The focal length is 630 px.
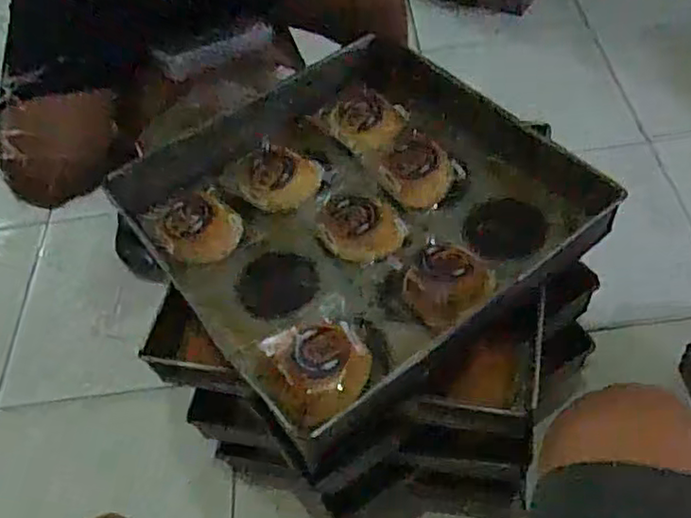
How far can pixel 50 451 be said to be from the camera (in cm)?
106.3

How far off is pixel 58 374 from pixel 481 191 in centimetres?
81.3

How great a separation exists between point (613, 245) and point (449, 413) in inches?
20.15

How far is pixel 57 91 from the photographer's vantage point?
83.6 cm

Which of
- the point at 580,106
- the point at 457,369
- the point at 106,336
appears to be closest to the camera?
the point at 457,369

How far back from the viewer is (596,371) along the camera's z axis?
0.906m

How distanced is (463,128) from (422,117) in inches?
2.33

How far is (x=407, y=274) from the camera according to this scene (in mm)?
667

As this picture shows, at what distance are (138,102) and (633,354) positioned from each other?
31.02 inches

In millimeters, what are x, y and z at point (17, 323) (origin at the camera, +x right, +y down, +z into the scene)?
(-605, 120, 1214)

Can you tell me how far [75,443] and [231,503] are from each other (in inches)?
12.02

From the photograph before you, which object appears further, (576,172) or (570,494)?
(576,172)

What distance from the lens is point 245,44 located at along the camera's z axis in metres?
0.918

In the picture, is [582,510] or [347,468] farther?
[347,468]

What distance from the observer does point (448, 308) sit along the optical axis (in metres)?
0.622

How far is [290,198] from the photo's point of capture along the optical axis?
0.764 metres

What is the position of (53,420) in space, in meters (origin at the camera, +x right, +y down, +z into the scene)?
(-0.475, 0.263, 1.067)

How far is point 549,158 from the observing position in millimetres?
698

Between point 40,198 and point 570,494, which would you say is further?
point 40,198

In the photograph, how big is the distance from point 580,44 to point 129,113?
1163 mm

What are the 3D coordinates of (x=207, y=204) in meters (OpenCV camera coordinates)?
(-0.160, -0.064, 0.752)

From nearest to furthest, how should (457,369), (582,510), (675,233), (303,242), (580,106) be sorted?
(582,510) → (457,369) → (303,242) → (675,233) → (580,106)

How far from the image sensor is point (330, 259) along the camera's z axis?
72.2cm
